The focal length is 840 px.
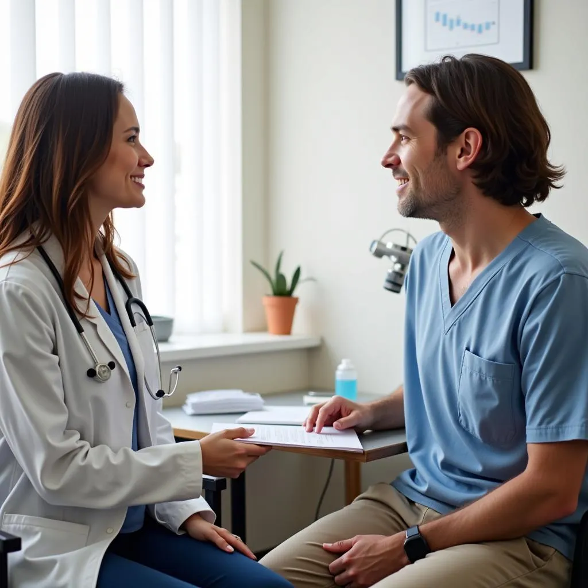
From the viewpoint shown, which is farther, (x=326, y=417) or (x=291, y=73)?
(x=291, y=73)

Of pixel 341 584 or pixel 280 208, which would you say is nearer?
pixel 341 584

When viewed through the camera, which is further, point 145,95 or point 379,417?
point 145,95

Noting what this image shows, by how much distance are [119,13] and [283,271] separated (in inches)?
42.2

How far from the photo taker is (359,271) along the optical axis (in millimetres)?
2924

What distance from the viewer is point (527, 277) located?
1.60m

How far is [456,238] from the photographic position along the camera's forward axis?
1795 millimetres

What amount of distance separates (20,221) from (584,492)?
1189 mm

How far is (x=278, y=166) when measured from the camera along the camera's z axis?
10.4ft

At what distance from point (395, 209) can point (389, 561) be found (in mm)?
1432

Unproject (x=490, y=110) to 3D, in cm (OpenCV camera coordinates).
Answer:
(40, -38, 171)

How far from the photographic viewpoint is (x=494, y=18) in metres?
2.53

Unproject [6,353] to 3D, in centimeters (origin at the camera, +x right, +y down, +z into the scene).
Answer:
(-49, 10, 142)

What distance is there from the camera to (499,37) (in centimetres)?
252

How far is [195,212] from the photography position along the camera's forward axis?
2990 millimetres

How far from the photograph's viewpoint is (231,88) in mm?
3088

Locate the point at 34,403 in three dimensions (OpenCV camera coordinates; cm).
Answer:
(-44, 19, 143)

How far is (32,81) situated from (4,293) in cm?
119

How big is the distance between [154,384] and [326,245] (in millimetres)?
1387

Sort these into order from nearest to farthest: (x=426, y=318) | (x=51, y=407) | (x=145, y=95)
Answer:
(x=51, y=407)
(x=426, y=318)
(x=145, y=95)

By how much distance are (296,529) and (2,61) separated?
186 cm

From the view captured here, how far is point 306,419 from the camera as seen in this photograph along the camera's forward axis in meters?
2.00

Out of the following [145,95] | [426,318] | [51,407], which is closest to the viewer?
[51,407]
